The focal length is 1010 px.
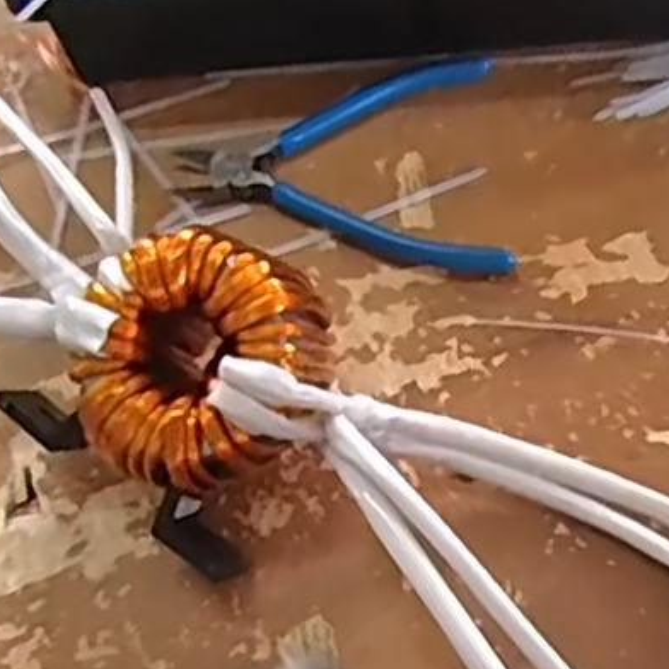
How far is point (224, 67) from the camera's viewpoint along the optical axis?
488 millimetres

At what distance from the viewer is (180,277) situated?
32.8 centimetres

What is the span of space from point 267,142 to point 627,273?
0.545ft

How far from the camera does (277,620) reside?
0.346 meters

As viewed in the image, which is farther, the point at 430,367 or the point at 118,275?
the point at 430,367

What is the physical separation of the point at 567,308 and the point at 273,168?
140mm

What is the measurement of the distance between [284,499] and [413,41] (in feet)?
0.769

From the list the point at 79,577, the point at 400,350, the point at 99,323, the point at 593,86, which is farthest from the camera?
the point at 593,86

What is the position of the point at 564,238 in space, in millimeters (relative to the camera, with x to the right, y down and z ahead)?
(96, -40, 419)

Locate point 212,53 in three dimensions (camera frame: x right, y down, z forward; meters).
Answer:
(-0.056, -0.132, 0.486)

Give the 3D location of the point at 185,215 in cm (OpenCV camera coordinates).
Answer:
(-6.3, -5.0, 44.1)

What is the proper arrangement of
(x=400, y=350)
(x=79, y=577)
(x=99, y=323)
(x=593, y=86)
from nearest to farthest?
(x=99, y=323), (x=79, y=577), (x=400, y=350), (x=593, y=86)

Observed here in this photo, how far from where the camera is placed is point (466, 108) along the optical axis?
464 millimetres

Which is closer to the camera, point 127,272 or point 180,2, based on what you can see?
point 127,272

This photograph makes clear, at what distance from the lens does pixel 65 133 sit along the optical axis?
1.549ft

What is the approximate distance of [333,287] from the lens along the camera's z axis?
1.360 feet

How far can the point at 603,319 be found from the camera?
0.396 m

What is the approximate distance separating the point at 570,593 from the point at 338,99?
0.811 ft

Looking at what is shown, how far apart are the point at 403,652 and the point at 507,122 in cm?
24.2

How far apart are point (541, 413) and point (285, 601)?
0.117m

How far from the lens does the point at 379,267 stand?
418 mm

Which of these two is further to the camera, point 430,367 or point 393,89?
point 393,89

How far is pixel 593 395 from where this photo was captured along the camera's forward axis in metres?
0.379
